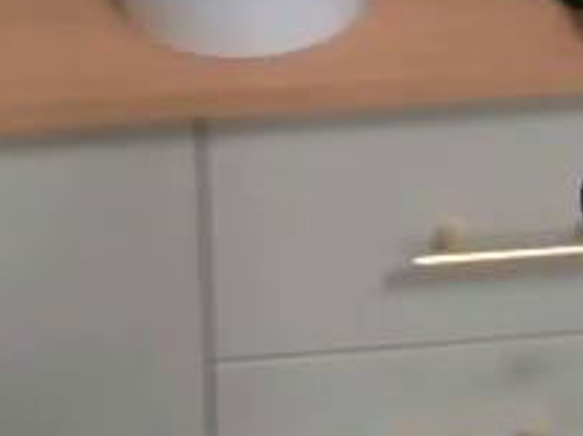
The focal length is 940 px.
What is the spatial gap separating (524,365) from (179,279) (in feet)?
0.905

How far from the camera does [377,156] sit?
1.825 feet

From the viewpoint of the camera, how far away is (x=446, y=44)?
540 mm

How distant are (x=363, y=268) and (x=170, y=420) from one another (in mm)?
192

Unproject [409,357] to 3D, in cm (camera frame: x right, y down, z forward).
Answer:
(8.1, 9.8, 68.7)

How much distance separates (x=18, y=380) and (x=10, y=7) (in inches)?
10.06

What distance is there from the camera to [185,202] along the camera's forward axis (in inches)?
21.77

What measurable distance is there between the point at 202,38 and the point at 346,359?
0.271 m

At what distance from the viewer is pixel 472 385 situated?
0.723 metres

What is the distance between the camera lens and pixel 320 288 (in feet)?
2.041

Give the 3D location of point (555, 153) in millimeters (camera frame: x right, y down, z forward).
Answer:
(153, -38, 580)

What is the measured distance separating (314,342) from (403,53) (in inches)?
8.79

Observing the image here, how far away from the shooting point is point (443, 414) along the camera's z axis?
0.739 m

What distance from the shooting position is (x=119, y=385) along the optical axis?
0.657 metres

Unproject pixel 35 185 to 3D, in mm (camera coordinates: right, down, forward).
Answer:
(-146, -19, 525)

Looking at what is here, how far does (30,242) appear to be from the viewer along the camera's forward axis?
555 mm

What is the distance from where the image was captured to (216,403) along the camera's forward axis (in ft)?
2.249

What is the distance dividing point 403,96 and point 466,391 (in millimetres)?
296
